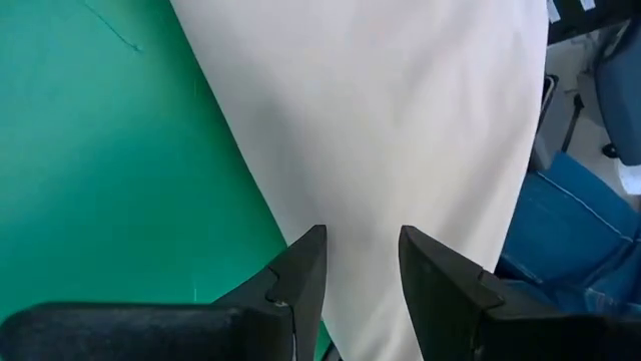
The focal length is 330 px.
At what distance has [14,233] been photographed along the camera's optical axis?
93mm

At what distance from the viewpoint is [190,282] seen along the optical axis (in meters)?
0.120

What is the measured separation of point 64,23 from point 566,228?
51.3 cm

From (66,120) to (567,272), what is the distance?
1.731ft

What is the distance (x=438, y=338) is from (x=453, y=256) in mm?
19

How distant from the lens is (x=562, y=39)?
49.9 cm

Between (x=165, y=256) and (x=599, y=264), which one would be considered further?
(x=599, y=264)

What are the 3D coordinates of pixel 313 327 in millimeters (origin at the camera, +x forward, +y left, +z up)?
(80, 2, -36)

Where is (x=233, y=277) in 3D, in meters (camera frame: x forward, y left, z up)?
(0.129, 0.036, -0.037)

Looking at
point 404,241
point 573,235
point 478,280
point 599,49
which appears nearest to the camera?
point 478,280

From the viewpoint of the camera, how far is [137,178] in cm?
11.0

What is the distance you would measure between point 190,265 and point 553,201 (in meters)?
0.449

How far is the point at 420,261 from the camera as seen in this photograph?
3.25 inches

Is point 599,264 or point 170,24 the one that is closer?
point 170,24

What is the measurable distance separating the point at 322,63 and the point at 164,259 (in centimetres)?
9.7

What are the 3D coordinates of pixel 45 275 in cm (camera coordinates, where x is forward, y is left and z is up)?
(9.7, 8.4, -2.8)

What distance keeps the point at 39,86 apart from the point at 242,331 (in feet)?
0.346

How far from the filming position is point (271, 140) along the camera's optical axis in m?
0.128

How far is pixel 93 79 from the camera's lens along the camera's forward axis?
10.2 centimetres

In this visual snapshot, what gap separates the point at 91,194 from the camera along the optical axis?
0.103 metres

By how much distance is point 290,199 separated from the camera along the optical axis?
0.134m

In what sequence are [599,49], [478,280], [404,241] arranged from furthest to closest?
1. [599,49]
2. [404,241]
3. [478,280]

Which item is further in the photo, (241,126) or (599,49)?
(599,49)
